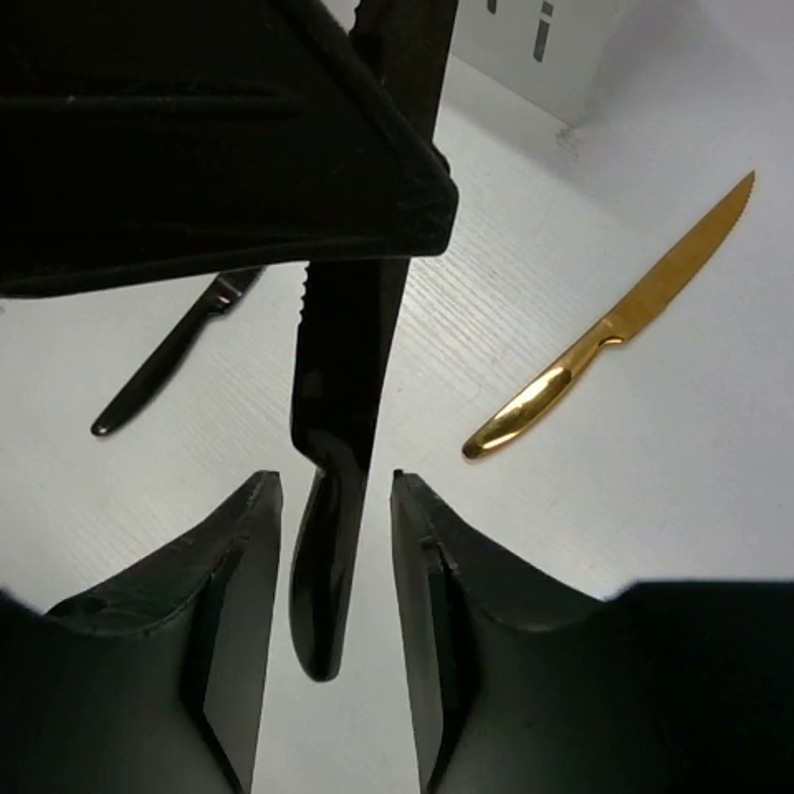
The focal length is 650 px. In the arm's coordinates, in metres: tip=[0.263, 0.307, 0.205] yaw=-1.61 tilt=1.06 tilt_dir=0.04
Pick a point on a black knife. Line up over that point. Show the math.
Black knife: pixel (227, 290)
Where the gripper would land: (333, 485)
Error right in the image ≈ -0.094 m
Error up in the image ≈ 0.126 m
Image right, in the arm's axes = (cos(yaw), sin(yaw)) = (cos(-1.61), sin(-1.61)) = (-0.039, -0.999)
Image up, in the arm's axes = (-sin(yaw), cos(yaw)) = (0.999, -0.039)
Move = error right × image right + error up × image up = -0.094 × (-0.039, -0.999) + 0.126 × (0.999, -0.039) = (0.130, 0.089) m
New position = tip + move = (0.263, 0.307) + (0.130, 0.089) = (0.393, 0.396) m
Distance to move = √(0.130² + 0.089²) = 0.158 m
Already lined up (within 0.02 m)? 0.158 ≥ 0.02, so no
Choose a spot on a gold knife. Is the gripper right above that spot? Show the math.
Gold knife: pixel (654, 293)
Where the gripper would land: (333, 485)
Error right in the image ≈ 0.138 m
Error up in the image ≈ 0.109 m
Image right, in the arm's axes = (cos(yaw), sin(yaw)) = (cos(-1.61), sin(-1.61)) = (-0.039, -0.999)
Image up, in the arm's axes = (-sin(yaw), cos(yaw)) = (0.999, -0.039)
Move = error right × image right + error up × image up = 0.138 × (-0.039, -0.999) + 0.109 × (0.999, -0.039) = (0.104, -0.142) m
New position = tip + move = (0.263, 0.307) + (0.104, -0.142) = (0.367, 0.165) m
Distance to move = √(0.104² + (-0.142)²) = 0.176 m
Lined up (within 0.02 m)? 0.176 ≥ 0.02, so no
